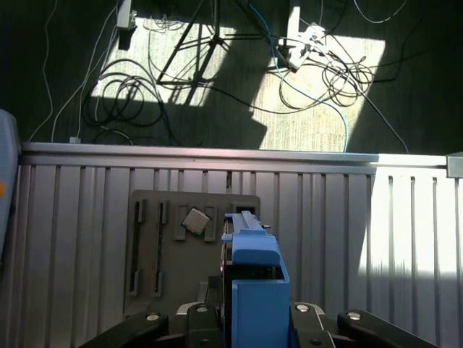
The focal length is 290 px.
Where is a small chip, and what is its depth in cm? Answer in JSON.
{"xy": [197, 220], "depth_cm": 44.9}
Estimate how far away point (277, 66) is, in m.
1.370
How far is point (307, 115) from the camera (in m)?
1.368
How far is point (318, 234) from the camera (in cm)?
47.9
